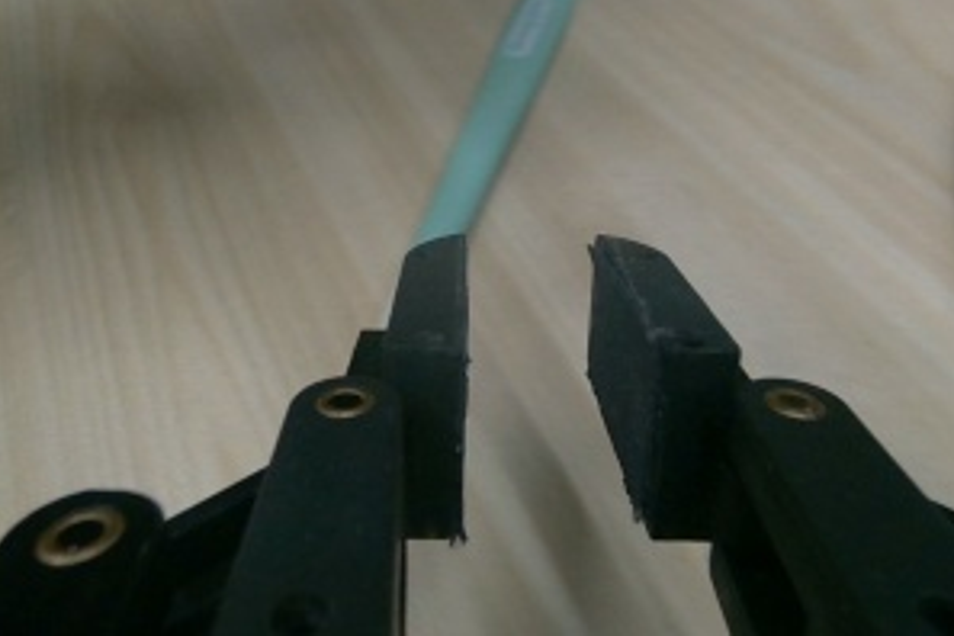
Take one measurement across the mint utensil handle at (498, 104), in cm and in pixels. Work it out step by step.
Real span ≈ 1.3 cm
Endpoints: (478, 94), (524, 117)
Span in pixels = √((524 − 478)² + (117 − 94)²) = 51 px
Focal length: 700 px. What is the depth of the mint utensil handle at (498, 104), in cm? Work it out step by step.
Depth = focal length × real span ÷ span in pixels = 700 × 1.3 ÷ 51 = 17.8 cm
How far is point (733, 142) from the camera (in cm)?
16.1
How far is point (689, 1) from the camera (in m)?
0.188
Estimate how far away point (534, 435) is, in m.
0.129
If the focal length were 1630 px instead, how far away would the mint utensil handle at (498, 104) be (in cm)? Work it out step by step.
Depth = focal length × real span ÷ span in pixels = 1630 × 1.3 ÷ 51 = 41.5 cm
